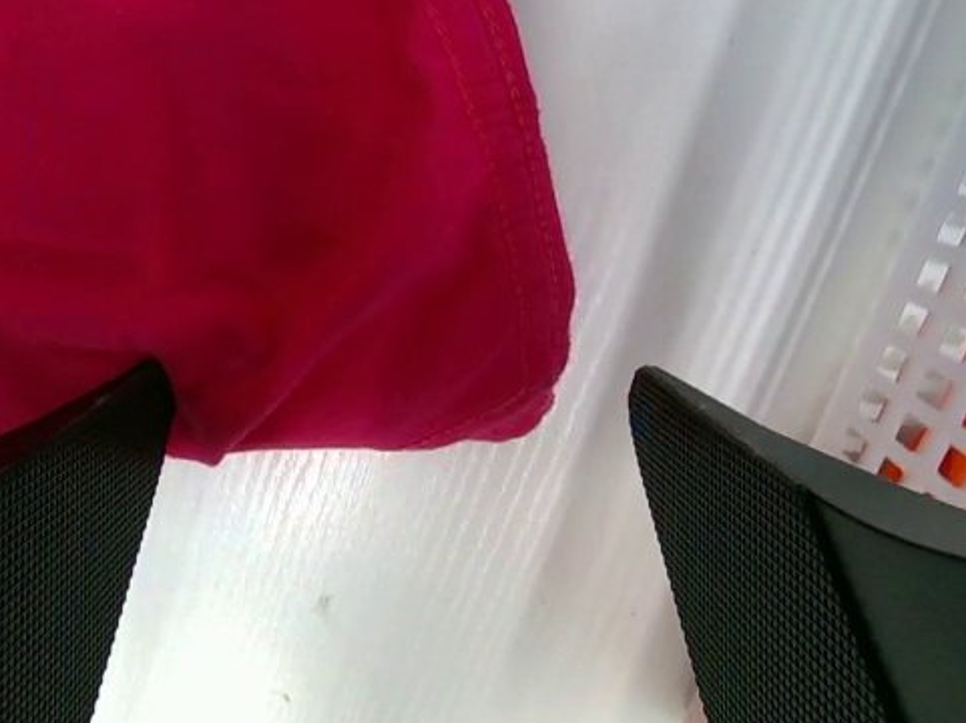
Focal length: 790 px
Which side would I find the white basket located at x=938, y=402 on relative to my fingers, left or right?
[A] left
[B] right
B
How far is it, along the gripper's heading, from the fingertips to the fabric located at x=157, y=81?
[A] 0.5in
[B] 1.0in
B
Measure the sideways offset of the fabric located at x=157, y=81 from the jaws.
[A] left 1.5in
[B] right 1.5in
A
